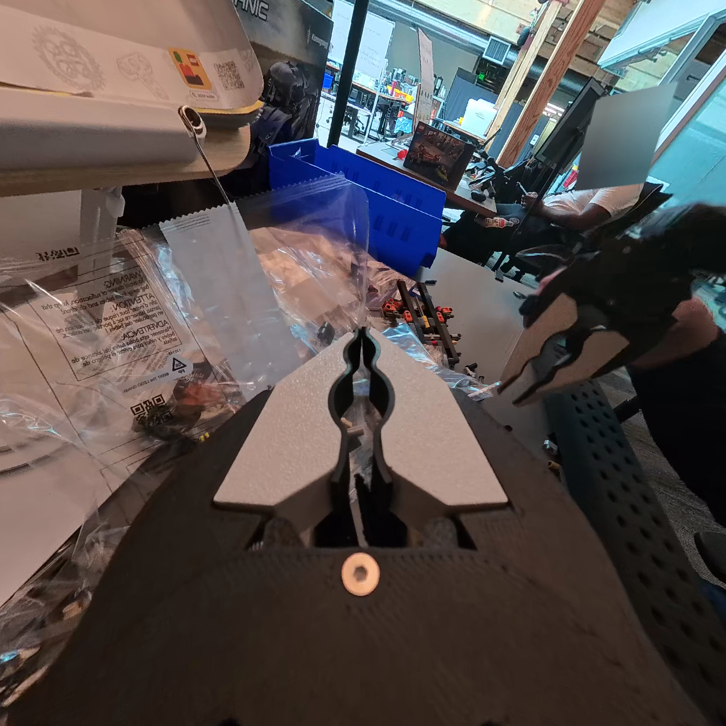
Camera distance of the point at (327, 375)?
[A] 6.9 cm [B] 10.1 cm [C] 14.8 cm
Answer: B
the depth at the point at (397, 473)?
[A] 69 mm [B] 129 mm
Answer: A
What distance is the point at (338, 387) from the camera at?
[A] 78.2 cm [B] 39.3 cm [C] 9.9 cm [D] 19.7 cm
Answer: C
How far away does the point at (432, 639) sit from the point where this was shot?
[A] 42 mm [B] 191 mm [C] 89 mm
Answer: A
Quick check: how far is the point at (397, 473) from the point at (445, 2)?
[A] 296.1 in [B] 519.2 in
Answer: A
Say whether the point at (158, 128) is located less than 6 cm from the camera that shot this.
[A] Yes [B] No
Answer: B
